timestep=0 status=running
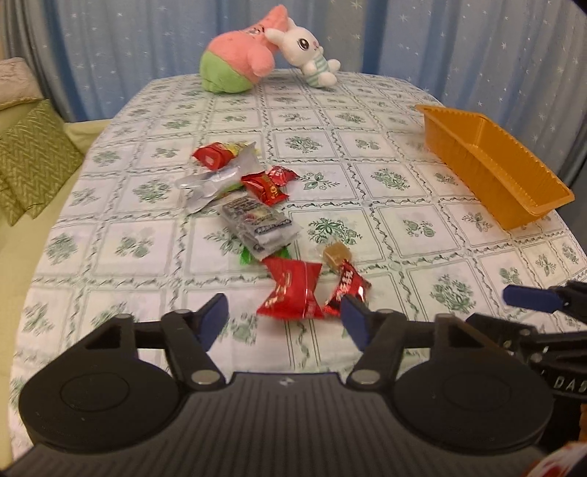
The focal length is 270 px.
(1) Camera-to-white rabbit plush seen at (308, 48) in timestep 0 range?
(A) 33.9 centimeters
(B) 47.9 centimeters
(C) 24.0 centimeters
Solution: (B)
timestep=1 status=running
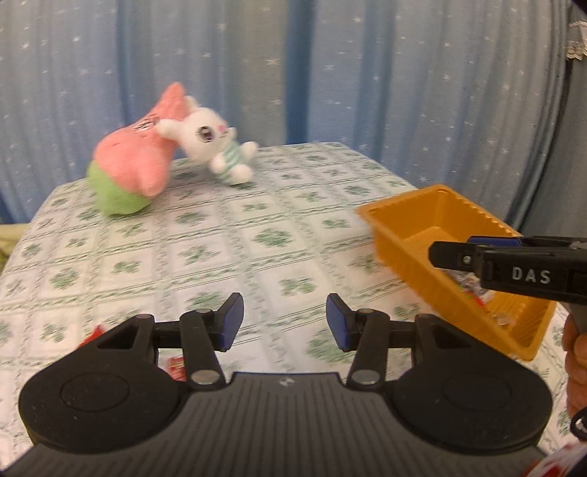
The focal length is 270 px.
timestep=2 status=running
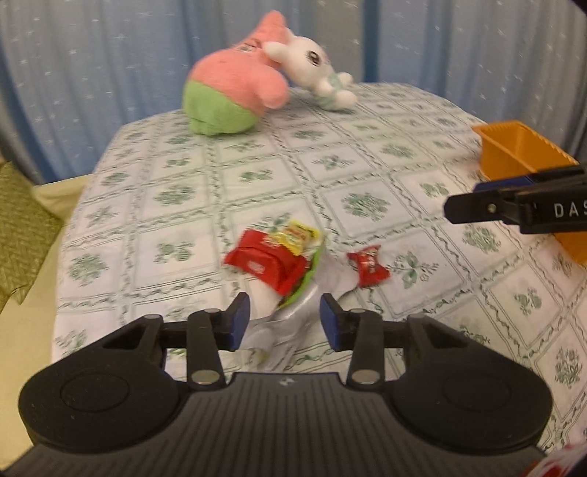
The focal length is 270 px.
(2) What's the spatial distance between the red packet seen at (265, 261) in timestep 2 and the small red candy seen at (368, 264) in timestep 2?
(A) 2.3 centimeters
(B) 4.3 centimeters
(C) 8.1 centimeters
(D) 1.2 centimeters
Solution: (C)
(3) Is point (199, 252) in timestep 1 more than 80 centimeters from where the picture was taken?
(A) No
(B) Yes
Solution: (A)
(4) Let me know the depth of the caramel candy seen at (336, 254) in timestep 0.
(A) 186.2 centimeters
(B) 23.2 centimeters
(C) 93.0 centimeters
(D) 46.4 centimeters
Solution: (B)
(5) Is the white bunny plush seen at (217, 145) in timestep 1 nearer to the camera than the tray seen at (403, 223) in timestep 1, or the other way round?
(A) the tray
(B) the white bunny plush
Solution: (A)
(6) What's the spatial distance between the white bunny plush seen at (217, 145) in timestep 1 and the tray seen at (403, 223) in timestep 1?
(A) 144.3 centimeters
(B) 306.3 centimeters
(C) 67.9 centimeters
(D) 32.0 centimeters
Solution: (D)
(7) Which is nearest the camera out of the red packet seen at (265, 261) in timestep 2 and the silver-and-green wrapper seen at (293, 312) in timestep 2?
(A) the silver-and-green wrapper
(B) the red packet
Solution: (A)
